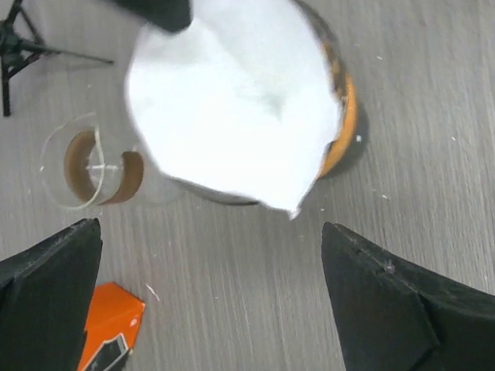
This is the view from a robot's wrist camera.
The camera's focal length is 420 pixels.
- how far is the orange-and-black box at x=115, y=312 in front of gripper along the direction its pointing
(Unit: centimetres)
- 9.5 centimetres more.
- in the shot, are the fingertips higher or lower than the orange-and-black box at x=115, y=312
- In the shot, the fingertips appear higher than the orange-and-black box at x=115, y=312.
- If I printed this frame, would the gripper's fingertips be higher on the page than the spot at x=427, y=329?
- Yes.
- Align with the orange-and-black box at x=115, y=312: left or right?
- Hmm, left.
